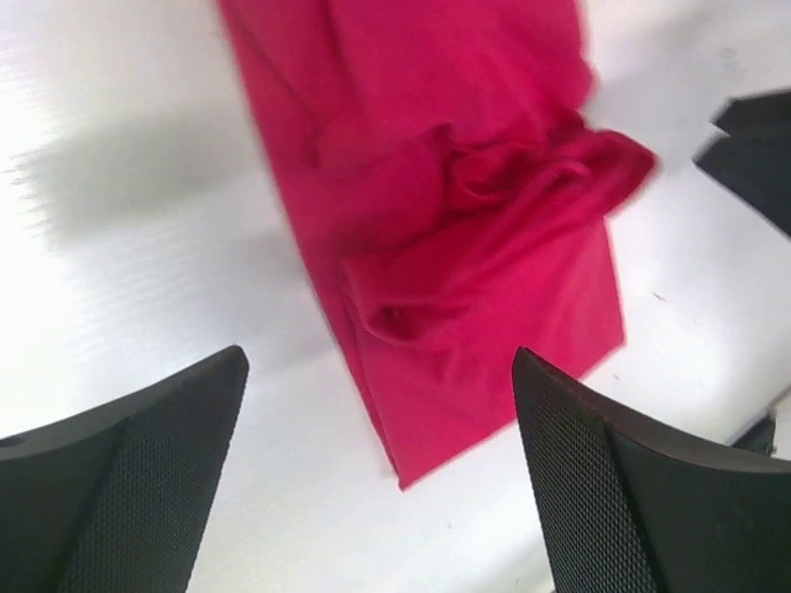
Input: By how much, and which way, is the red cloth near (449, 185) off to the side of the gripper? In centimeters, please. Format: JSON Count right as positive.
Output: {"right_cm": 3.2}
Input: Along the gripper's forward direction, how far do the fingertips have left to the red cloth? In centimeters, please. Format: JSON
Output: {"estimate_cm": 11.1}
